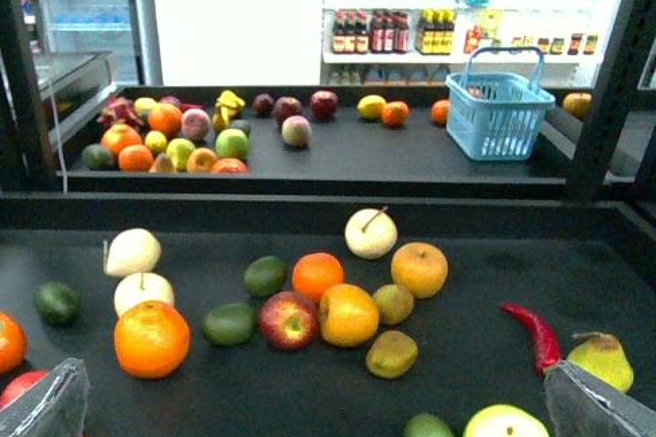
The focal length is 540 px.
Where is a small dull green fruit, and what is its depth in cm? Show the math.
Position in the image: (393, 354)
Edge pixels: (378, 375), (405, 335)
Apparent size = sqrt((405 - 378)^2 + (375 - 335)^2) = 48 px
True size ≈ 6.5 cm
Distance = focal length * true size / apparent size = 540 * 6.5 / 48 = 73.1 cm
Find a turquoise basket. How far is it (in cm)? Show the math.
Position in the image: (498, 112)
Edge pixels: (451, 104), (554, 104)
Apparent size = 554 - 451 = 103 px
True size ≈ 26.1 cm
Distance = focal length * true size / apparent size = 540 * 26.1 / 103 = 136.8 cm
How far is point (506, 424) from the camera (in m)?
0.558
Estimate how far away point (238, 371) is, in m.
0.710
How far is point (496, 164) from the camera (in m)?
1.394
